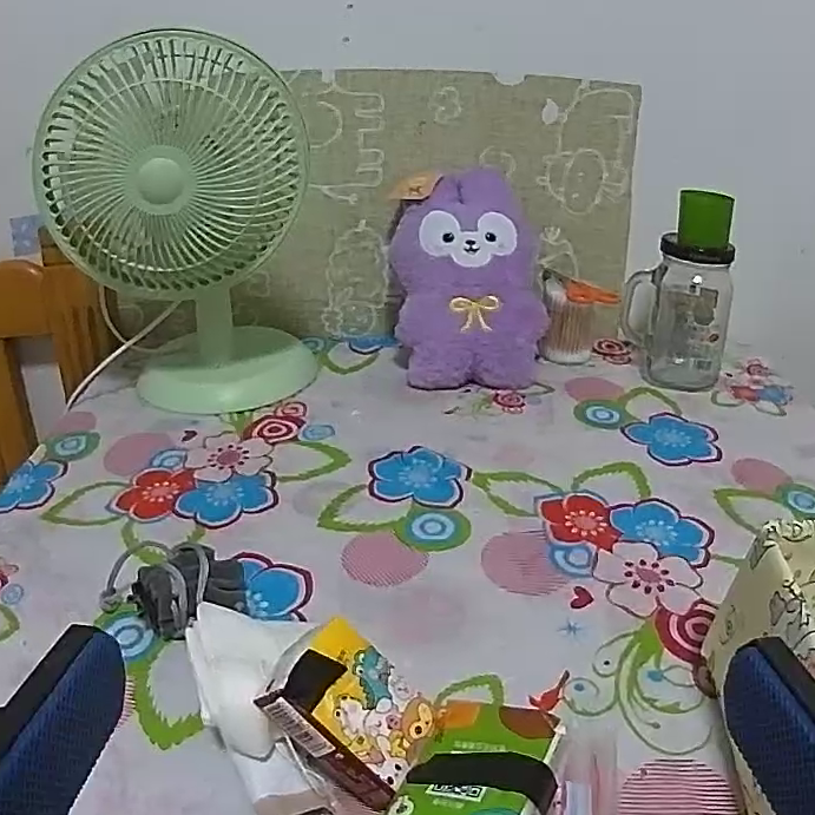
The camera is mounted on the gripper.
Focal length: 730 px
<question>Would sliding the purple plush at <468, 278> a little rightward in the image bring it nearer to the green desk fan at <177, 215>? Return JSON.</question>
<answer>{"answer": "no"}</answer>
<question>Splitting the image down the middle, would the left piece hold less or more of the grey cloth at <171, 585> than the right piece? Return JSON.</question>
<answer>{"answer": "more"}</answer>
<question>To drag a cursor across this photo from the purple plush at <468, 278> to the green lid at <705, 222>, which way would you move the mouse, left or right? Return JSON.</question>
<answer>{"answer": "right"}</answer>
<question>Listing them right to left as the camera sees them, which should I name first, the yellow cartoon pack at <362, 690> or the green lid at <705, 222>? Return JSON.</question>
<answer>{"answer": "the green lid"}</answer>
